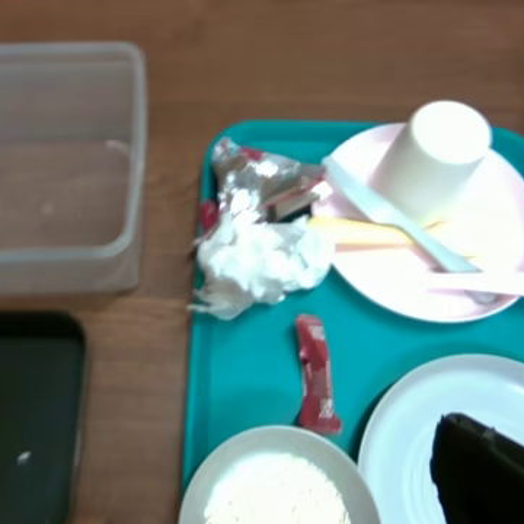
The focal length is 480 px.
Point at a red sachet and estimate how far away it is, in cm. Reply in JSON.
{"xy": [313, 373], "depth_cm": 34.2}
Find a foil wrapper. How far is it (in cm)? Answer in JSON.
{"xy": [252, 179], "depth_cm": 39.7}
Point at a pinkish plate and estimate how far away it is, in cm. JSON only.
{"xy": [507, 219], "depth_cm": 39.7}
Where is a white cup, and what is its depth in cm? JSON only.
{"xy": [440, 150], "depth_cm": 33.3}
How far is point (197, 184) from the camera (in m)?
0.43
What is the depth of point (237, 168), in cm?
40.0
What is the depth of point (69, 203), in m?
0.43
